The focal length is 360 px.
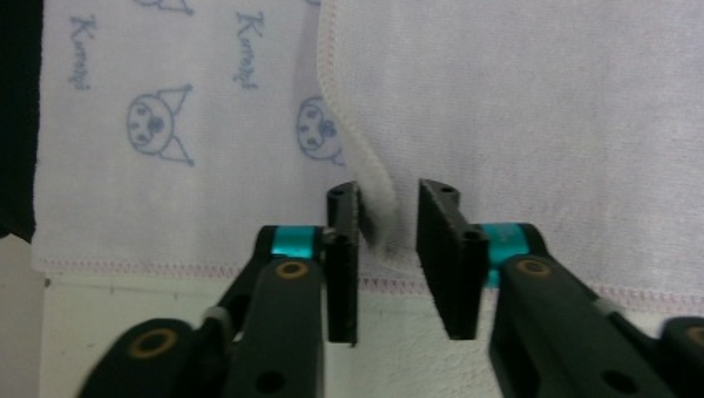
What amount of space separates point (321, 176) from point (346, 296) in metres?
0.06

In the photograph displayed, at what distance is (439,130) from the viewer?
0.377ft

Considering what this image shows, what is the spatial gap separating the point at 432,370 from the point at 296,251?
81 mm

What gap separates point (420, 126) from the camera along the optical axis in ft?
0.38

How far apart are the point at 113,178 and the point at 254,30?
0.267 feet

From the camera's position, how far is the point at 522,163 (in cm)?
11.0

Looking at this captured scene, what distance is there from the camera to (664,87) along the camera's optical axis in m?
0.12

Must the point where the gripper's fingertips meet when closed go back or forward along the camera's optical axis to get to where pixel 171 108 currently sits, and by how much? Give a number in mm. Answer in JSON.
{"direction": "forward", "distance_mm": 29}

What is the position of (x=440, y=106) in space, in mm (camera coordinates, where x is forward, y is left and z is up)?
(114, -28, 29)

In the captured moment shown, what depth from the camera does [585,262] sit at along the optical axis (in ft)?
0.35

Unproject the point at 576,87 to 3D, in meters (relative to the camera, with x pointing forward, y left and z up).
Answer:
(0.107, -0.068, 0.033)

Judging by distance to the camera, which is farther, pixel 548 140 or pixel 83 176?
pixel 83 176

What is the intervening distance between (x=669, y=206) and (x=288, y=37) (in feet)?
0.48

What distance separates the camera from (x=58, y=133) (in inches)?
5.71

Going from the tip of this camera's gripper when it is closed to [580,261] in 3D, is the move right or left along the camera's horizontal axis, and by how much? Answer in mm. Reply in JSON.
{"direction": "right", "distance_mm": 60}

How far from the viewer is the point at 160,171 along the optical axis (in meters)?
0.14

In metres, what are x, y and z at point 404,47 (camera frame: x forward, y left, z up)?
(0.115, -0.017, 0.048)

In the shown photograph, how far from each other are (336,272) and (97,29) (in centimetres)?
14.6

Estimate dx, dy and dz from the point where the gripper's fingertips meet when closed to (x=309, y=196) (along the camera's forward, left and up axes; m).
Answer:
(0.014, 0.023, 0.007)

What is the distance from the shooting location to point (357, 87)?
11.8 centimetres

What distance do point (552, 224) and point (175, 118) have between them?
0.14 m

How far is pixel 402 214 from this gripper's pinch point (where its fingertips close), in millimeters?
10

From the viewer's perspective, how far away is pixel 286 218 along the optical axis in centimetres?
12.7
